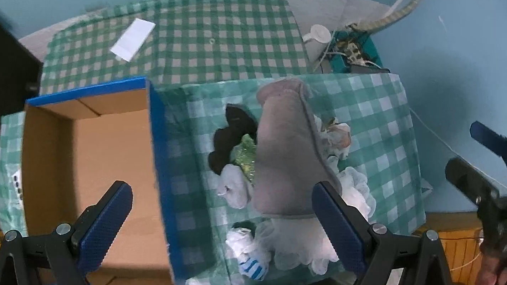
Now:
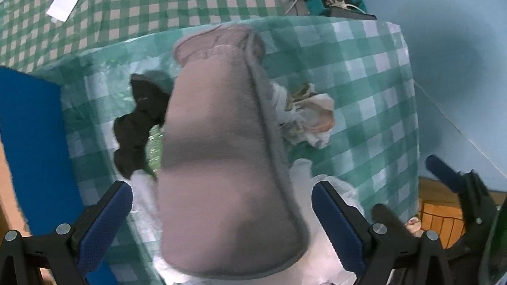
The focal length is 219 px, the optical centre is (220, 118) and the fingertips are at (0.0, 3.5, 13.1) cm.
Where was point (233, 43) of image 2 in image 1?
[293, 89]
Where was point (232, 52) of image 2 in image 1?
[294, 94]
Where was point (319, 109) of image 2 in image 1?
[341, 132]
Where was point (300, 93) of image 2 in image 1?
[329, 123]
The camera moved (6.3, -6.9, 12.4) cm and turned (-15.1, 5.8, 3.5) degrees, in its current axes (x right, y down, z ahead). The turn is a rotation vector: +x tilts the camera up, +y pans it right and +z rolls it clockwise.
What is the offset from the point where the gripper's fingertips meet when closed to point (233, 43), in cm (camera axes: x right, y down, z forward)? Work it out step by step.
In image 1: (293, 89)
Lens distortion: too large to triangulate
Depth ≈ 18.1 cm
Right of the camera ≈ 1.1 cm
Down from the camera ≈ -6.5 cm
Offset = (right, down, depth) − fingertips = (1.1, -6.5, 18.1) − (0.0, 3.5, 13.1) = (1.1, -10.0, 5.0) cm
Would the fingertips close on that exact spot? no
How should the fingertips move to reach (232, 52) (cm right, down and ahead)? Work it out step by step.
In image 1: (294, 94)
Lens distortion: too large to triangulate
Depth ≈ 17.6 cm
Right of the camera ≈ 1.0 cm
Down from the camera ≈ -5.5 cm
Offset = (right, down, depth) − fingertips = (1.0, -5.5, 17.6) − (0.0, 3.5, 13.1) = (1.0, -9.0, 4.5) cm
Would the fingertips close on that exact spot? no
